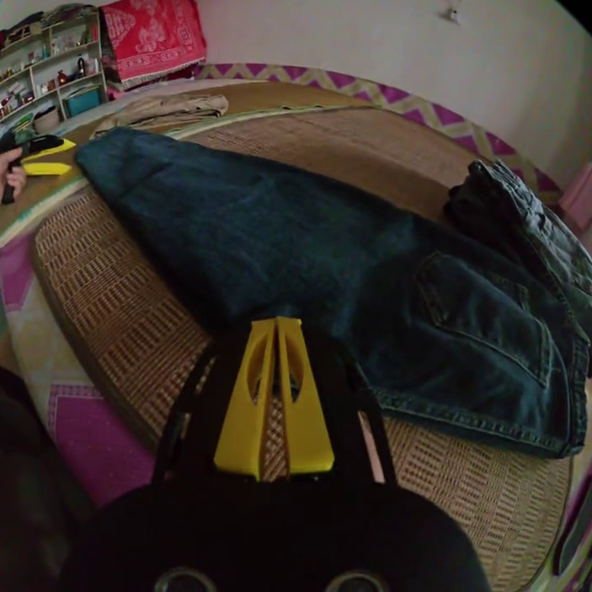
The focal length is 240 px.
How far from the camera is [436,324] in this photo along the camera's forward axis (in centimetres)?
24.1

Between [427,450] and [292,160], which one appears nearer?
[427,450]

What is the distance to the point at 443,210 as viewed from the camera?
0.484 meters

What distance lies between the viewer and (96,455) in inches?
5.89

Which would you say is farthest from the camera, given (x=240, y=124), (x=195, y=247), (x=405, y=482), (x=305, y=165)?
(x=240, y=124)

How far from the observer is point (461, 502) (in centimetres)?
15.3

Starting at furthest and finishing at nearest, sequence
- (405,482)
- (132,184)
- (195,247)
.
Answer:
1. (132,184)
2. (195,247)
3. (405,482)

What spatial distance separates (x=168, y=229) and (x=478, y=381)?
41.8 cm

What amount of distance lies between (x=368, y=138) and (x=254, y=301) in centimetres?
83.0

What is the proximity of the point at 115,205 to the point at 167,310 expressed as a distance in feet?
0.868

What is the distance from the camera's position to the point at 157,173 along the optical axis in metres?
0.413

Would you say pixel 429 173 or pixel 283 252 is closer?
pixel 283 252

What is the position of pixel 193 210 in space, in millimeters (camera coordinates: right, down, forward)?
(-153, -134, 336)

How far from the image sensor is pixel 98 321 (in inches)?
8.78

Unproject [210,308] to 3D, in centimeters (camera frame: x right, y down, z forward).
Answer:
(-9.2, 1.3, 24.9)

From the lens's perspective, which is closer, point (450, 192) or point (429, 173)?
point (450, 192)

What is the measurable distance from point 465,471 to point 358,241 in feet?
1.047

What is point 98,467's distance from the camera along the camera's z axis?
0.143 metres

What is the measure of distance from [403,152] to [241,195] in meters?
0.700

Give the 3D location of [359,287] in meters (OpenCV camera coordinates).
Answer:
(0.075, -0.011, 0.283)

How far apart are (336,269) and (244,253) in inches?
4.51

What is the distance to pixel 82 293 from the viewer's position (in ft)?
0.783

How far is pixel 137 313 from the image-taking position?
0.237m
